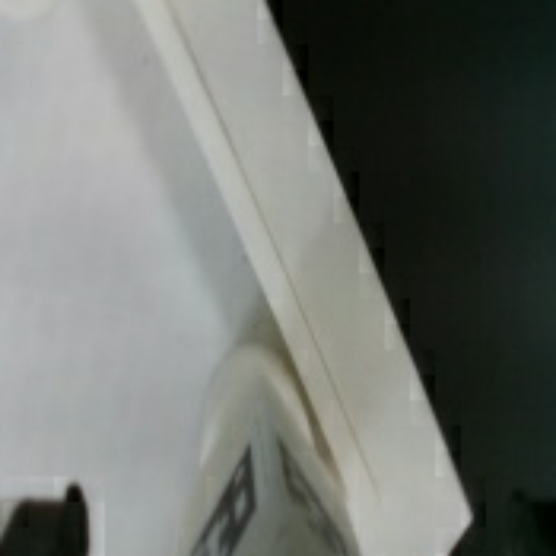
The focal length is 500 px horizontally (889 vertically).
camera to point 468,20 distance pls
16.6 cm
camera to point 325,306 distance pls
14.0 cm
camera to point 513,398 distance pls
17.8 cm
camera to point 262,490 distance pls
9.3 cm
